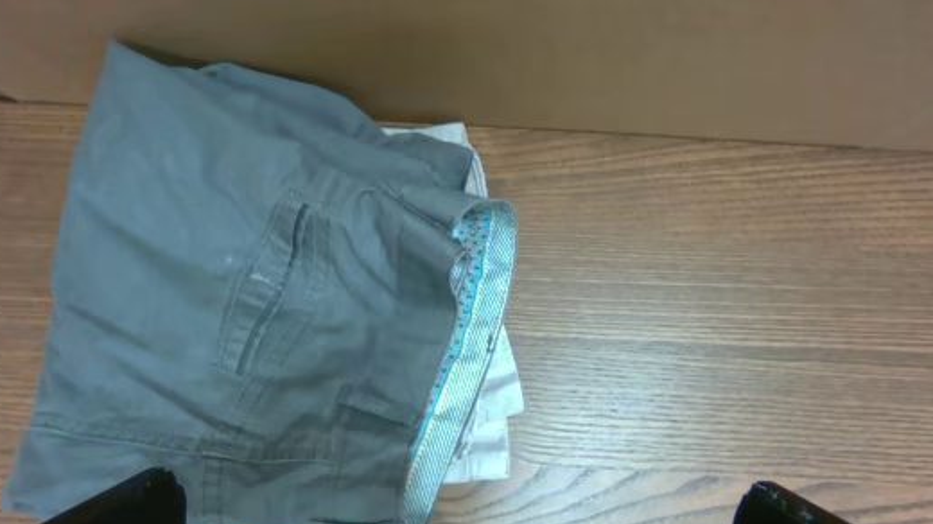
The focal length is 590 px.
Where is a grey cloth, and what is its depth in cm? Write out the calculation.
Pixel: (284, 261)
Edges: (54, 273), (486, 364)
Span in the image = √((486 − 54)² + (364 − 273)²) = 441 px
Physical span ≈ 26.1 cm
Distance = focal length × physical span ÷ span in the image = 590 × 26.1 ÷ 441 = 34.9 cm
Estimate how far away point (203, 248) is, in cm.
34.9
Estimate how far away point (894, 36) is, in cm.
32.2
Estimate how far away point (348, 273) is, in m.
0.351
